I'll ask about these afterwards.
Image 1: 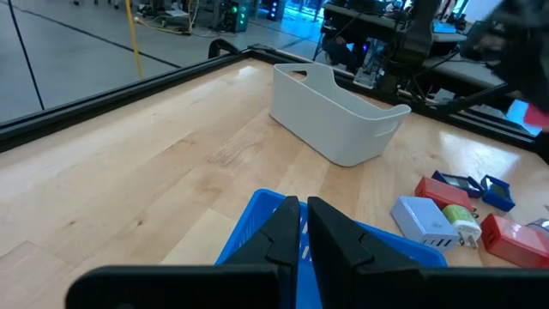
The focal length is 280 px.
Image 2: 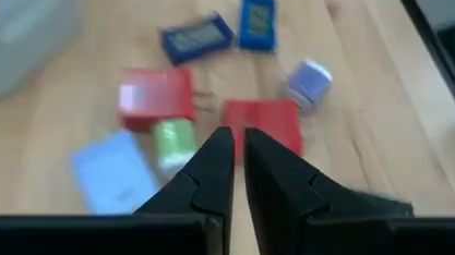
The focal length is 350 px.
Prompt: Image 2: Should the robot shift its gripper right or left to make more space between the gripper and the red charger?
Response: right

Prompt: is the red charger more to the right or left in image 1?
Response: right

